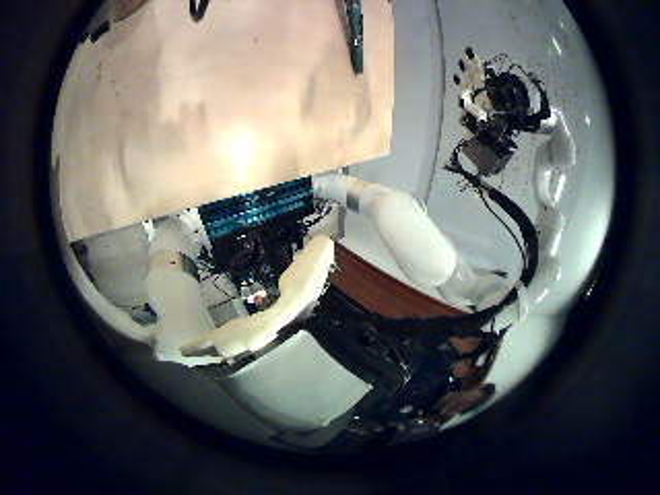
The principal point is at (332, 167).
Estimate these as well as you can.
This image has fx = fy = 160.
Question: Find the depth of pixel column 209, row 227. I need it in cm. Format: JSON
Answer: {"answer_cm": 27.8}

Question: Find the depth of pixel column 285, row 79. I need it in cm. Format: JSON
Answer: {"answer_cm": 30.3}

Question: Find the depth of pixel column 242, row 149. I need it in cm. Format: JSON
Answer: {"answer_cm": 27.5}

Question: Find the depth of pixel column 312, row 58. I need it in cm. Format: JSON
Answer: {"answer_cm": 33.3}

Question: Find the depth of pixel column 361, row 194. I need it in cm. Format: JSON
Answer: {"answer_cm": 37.8}

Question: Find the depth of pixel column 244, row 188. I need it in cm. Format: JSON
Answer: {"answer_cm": 29.4}

